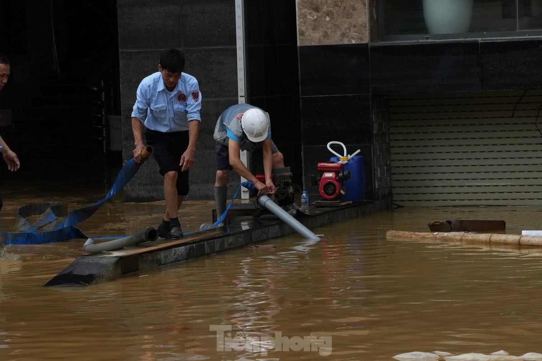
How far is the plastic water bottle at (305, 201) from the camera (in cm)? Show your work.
Endpoints: (304, 190), (306, 212)
Actual span ≈ 24.8 cm
Apparent span = √((306 - 304)² + (212 - 190)²) = 22 px
Focal length ≈ 1810 px
Distance = focal length · actual span / apparent span = 1810 · 24.8 / 22 = 2040.4 cm
